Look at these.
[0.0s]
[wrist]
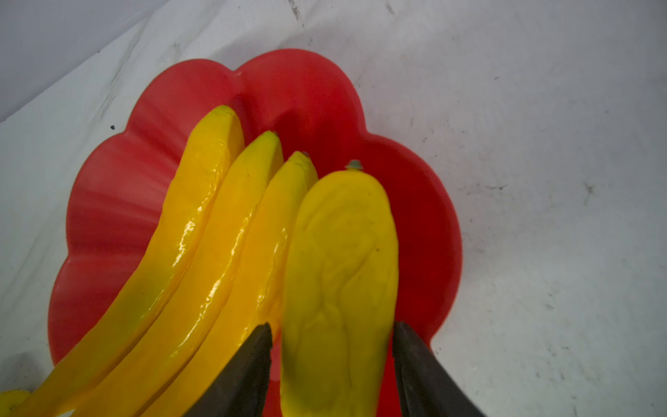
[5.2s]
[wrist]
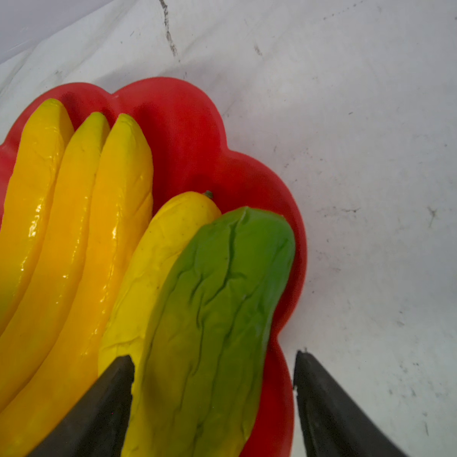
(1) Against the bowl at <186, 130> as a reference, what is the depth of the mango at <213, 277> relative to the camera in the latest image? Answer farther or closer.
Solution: closer
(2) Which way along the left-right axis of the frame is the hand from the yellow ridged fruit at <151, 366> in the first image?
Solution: right
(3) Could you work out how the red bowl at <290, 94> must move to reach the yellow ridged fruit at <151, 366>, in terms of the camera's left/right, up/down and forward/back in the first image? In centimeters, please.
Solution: 6.9 left; 13.6 down; 1.3 back
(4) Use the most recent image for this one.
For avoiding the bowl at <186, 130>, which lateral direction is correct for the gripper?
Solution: right
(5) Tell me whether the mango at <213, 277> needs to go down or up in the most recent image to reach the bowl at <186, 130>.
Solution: up
